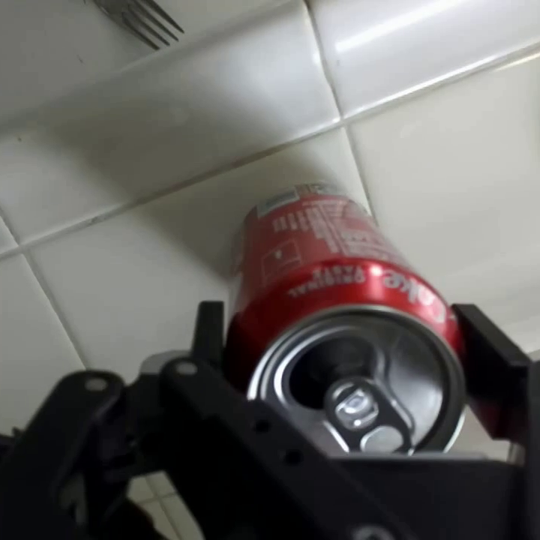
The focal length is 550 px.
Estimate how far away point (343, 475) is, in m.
0.079
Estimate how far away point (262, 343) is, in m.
0.134
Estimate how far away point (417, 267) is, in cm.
25.1
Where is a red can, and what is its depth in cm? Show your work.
Location: (345, 332)
Endpoints: (232, 318), (454, 318)
Span in the image = 454 - 232 = 222 px
Real span ≈ 5.7 cm
Distance = focal length × real span / span in the image = 550 × 5.7 / 222 = 14.1 cm
